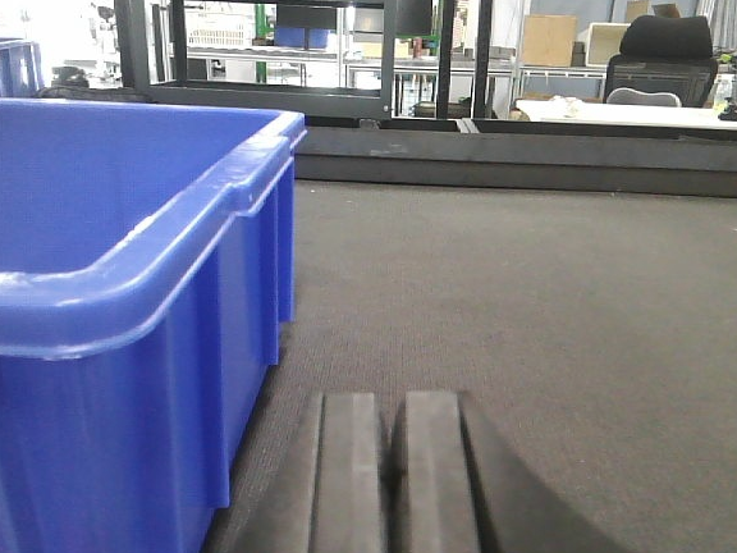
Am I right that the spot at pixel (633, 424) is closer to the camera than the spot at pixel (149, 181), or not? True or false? True.
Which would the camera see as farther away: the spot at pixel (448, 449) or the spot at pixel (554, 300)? spot at pixel (554, 300)
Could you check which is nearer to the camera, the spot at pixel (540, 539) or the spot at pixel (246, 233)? spot at pixel (540, 539)
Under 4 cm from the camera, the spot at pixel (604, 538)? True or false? False.
